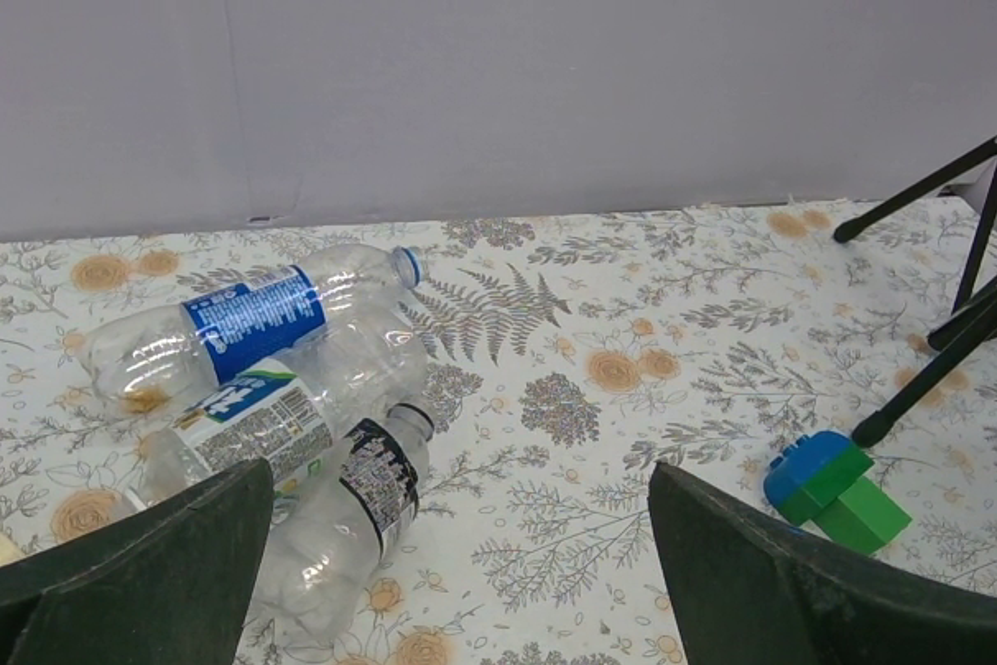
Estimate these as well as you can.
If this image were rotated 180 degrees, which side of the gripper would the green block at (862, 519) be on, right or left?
left
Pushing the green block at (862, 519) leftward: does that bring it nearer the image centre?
yes
